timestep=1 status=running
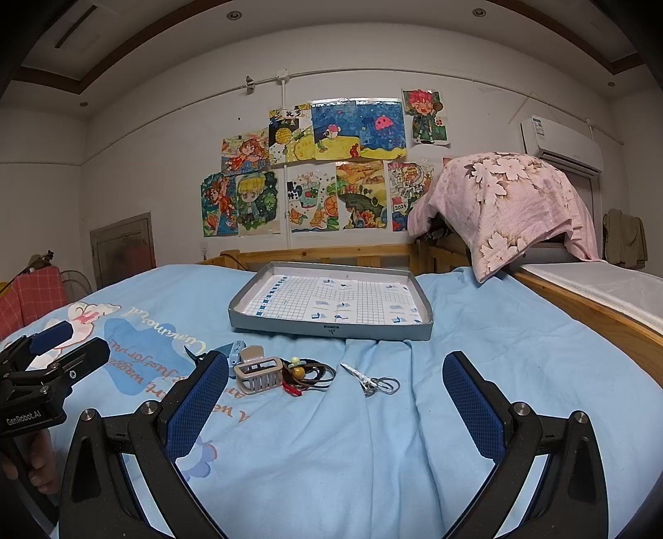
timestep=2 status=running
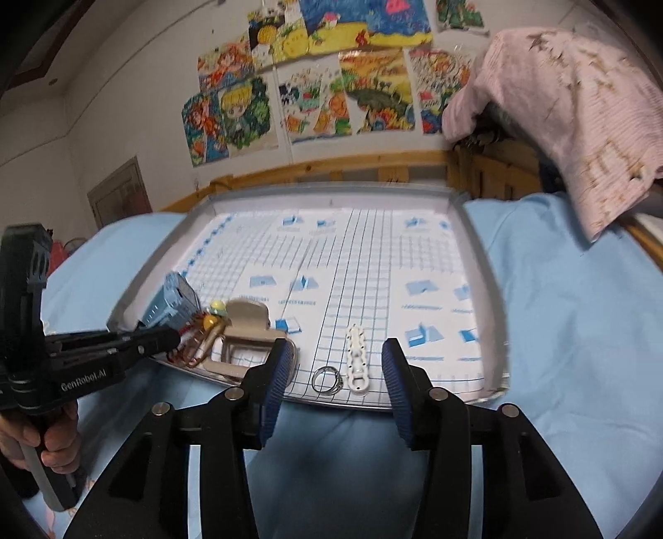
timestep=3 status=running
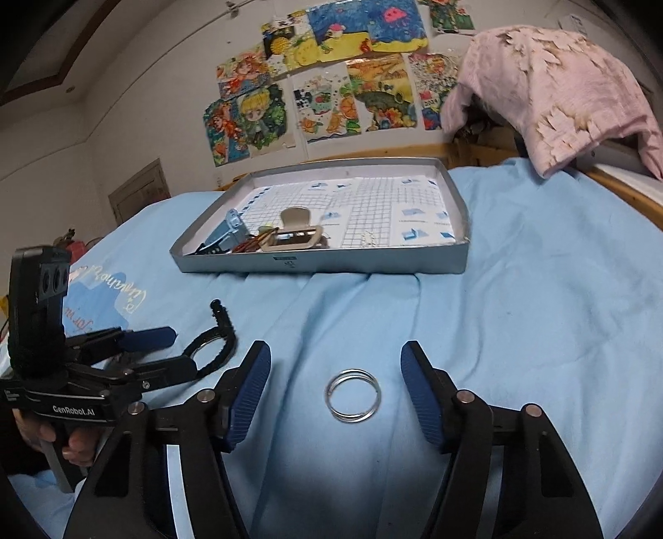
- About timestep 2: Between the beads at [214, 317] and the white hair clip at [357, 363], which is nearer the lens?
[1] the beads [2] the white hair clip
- 2
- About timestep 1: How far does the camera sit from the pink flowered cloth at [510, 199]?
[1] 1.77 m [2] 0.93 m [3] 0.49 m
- 3
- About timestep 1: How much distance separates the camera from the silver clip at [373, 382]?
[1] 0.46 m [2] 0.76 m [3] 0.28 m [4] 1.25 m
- 3
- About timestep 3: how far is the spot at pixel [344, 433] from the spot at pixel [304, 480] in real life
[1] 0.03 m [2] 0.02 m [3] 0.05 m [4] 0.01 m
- 1
